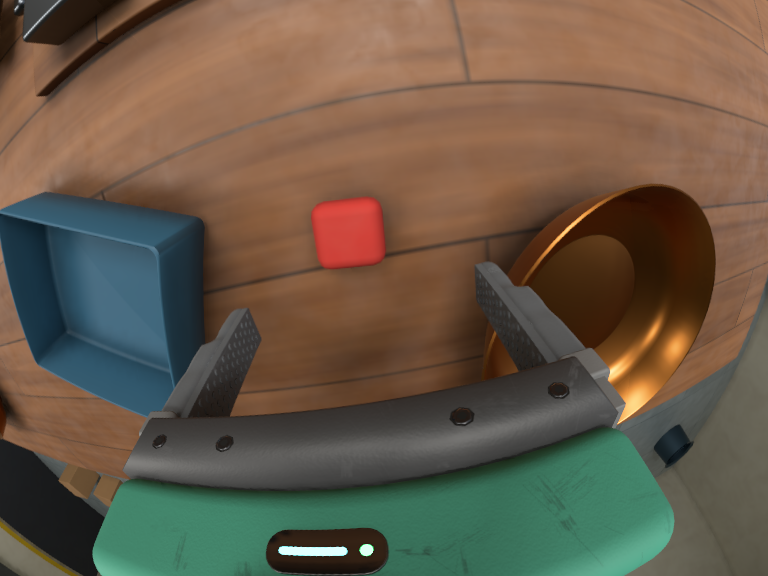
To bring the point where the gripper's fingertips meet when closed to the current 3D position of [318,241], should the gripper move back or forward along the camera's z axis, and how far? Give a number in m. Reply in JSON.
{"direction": "forward", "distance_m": 0.063}

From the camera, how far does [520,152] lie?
0.211 m

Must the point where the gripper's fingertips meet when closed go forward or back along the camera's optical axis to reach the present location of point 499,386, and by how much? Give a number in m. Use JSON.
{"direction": "back", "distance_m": 0.091}

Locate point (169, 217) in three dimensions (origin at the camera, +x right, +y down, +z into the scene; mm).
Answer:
(-162, -53, 201)

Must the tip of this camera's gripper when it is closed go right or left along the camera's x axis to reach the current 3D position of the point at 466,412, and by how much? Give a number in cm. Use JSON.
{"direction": "right", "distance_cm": 2.7}

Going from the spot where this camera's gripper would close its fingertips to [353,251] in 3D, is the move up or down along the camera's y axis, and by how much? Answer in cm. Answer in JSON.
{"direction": "up", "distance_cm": 3.3}

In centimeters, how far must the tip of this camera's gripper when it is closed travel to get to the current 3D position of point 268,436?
9.7

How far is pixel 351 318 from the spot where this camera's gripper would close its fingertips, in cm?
11.8

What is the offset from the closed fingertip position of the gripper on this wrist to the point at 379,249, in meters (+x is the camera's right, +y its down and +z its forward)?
(0.008, -0.034, 0.068)

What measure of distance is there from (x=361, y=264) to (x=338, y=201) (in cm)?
4.7

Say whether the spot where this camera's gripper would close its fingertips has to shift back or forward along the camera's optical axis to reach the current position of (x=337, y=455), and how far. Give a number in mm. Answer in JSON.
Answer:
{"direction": "back", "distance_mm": 99}

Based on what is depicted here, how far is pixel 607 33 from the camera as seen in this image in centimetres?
16.0

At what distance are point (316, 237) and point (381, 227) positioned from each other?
4.5 centimetres

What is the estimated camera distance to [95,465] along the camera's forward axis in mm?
414

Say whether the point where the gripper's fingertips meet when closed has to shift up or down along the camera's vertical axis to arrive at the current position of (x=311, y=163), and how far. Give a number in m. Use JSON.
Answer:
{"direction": "up", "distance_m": 0.095}

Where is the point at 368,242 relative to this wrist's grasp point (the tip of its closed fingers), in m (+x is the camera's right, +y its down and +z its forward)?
(0.000, -0.039, 0.063)

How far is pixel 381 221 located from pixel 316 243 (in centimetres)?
4.8

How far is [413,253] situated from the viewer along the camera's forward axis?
0.802ft

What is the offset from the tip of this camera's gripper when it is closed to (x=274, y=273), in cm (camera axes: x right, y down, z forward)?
(-7.7, -1.9, 9.3)

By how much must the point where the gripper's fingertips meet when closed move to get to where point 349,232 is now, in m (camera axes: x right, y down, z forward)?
(-0.012, -0.045, 0.059)
